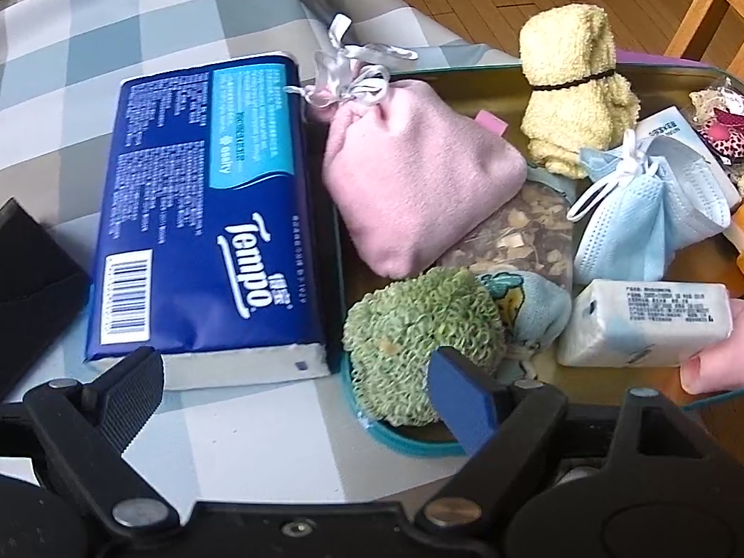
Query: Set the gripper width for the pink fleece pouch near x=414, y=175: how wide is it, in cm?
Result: 7.2 cm or so.
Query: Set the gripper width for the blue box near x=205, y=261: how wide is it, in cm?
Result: 9.0 cm or so.
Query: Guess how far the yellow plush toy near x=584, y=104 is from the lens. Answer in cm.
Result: Looks like 23.1 cm.
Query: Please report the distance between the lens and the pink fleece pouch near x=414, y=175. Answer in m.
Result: It's 0.217 m away.
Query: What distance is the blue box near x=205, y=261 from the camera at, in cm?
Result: The camera is 20.4 cm from the blue box near x=205, y=261.
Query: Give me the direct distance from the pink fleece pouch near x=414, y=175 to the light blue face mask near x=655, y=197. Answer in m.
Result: Roughly 0.111 m.
